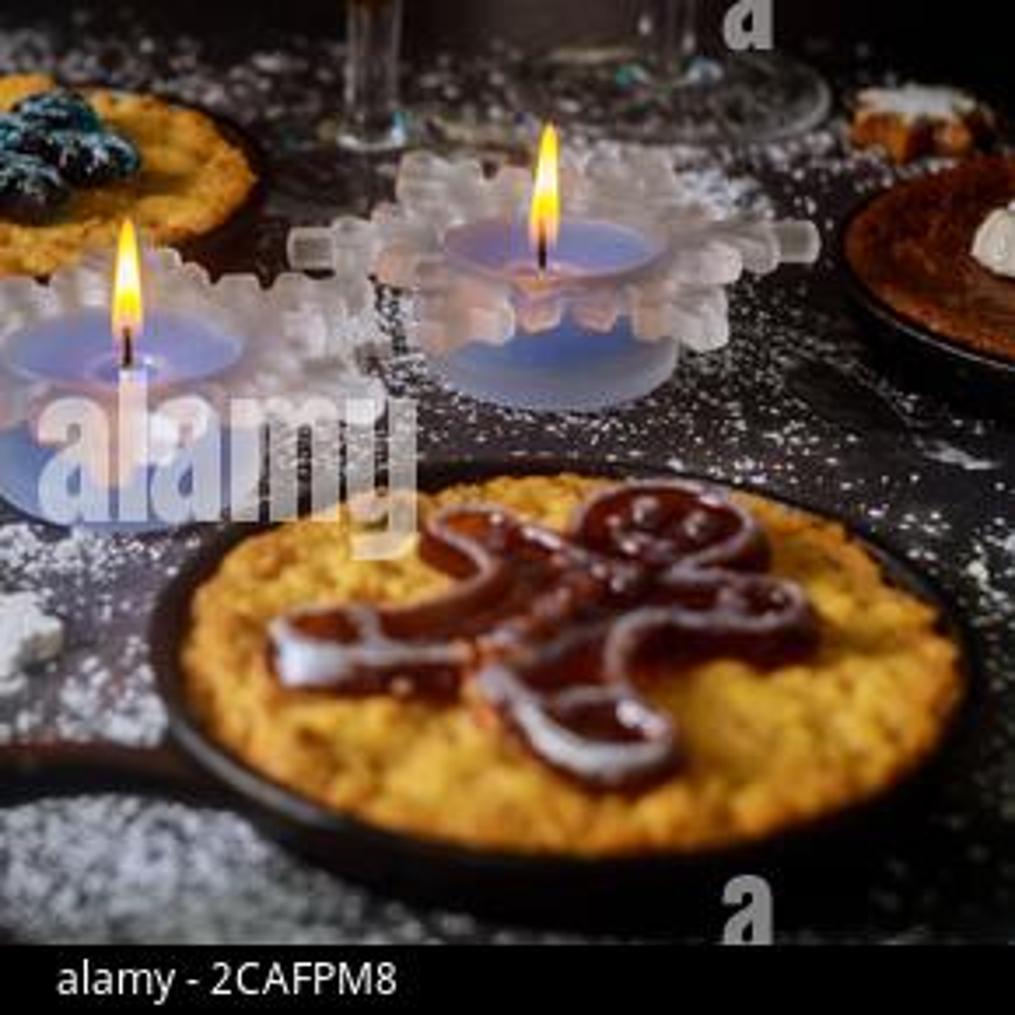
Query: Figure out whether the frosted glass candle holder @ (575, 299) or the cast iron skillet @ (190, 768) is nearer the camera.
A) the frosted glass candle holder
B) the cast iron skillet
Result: B)
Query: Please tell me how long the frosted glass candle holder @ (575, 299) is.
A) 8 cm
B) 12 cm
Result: B)
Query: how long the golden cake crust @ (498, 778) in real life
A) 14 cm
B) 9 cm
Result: A)
